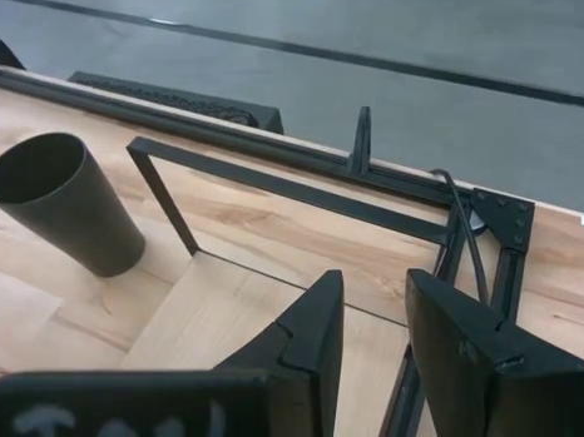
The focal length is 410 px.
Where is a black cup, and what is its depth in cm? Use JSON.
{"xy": [64, 202], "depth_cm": 30.7}
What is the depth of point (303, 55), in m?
2.077
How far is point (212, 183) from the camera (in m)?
0.468
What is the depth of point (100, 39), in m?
2.284
